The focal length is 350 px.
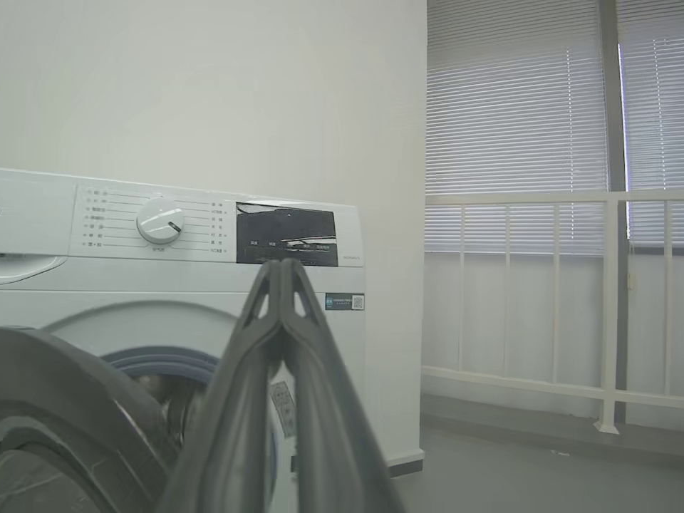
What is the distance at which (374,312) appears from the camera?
1259 millimetres

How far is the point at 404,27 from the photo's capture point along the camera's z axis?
1333 millimetres

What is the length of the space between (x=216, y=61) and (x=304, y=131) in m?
0.322

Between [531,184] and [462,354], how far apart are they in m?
0.915

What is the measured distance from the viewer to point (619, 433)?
5.386 ft

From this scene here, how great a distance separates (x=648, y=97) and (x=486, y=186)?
2.464 ft

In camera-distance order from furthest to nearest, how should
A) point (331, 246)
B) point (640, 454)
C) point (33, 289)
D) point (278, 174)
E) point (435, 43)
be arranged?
1. point (435, 43)
2. point (640, 454)
3. point (278, 174)
4. point (331, 246)
5. point (33, 289)

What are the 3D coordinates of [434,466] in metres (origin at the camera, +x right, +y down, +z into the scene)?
(0.349, 0.800, 1.387)

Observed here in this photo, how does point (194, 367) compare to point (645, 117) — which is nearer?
point (194, 367)

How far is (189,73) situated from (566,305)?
1833mm

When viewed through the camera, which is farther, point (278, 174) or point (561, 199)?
point (561, 199)

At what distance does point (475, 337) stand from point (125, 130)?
1.794 meters

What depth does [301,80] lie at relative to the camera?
1.084 meters

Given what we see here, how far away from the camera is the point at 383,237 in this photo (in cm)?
127.9

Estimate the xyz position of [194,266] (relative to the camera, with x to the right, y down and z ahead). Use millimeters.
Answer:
(-189, 14, 430)

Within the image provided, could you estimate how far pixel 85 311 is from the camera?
366mm

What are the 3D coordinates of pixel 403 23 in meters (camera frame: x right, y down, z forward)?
(0.234, -0.890, 1.334)

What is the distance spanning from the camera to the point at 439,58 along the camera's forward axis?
186.5 centimetres

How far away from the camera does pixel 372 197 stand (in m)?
1.241

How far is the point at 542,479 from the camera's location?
4.347 ft

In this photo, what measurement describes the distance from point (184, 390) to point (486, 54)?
2.036m

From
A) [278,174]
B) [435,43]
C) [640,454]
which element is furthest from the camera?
[435,43]
